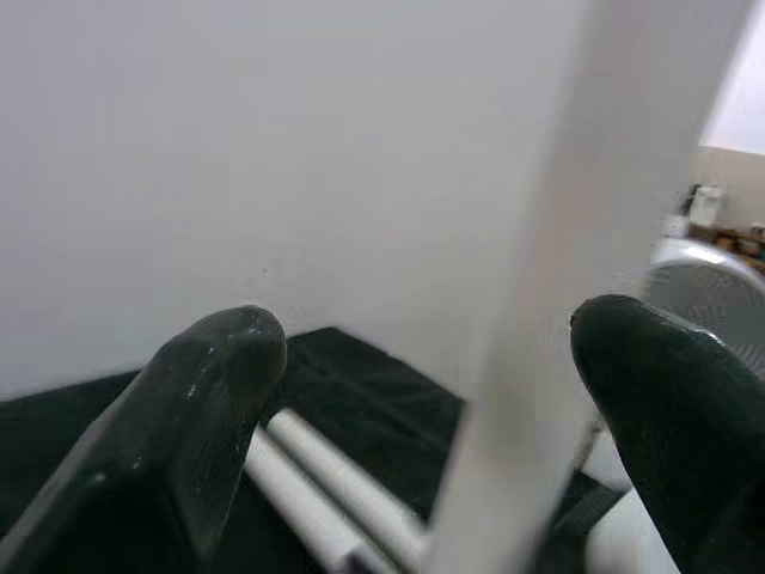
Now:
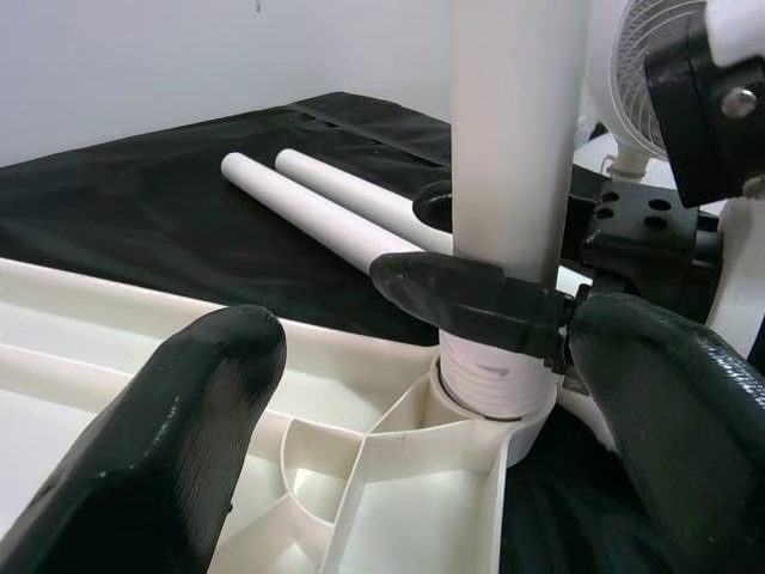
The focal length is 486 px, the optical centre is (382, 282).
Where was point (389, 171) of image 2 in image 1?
[372, 438]
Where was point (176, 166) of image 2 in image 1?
hidden
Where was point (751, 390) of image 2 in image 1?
on the gripper
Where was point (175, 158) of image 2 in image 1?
hidden
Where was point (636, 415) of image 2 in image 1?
on the gripper
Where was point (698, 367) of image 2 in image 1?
on the gripper
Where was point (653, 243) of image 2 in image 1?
out of view
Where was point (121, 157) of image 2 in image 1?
hidden
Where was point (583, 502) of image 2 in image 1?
out of view
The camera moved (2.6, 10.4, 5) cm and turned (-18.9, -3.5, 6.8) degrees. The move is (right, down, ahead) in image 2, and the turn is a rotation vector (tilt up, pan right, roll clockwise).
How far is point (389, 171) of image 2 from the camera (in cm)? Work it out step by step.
In image 1: (372, 438)
Lens distortion: small
Corrected for the turn = (372, 438) rotated by (18.9, 3.5, -6.8) degrees = (410, 271)
Disparity in y = 271 - 171 = 100 px
Pixels from centre = 271 - 282 = -11 px
Depth = (focal length × move down - pixels from centre × move ahead) / disparity = (486 × 10.4 - (-11) × 5) / 100 = (5054.4 - (-55)) / 100 = 5109.4 / 100 = 51.1 cm
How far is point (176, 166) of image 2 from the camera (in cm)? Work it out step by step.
In image 1: hidden, so can't triangulate
Estimated depth ≈ 47.7 cm
